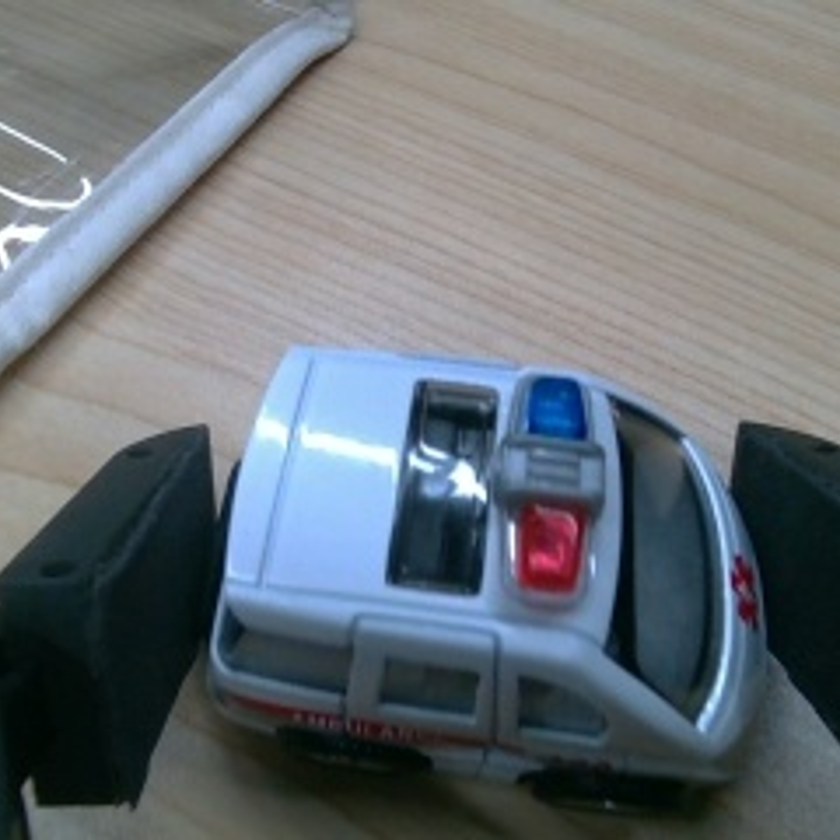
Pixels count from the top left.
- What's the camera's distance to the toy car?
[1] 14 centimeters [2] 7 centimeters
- 2
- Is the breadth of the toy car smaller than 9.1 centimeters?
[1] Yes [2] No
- 1
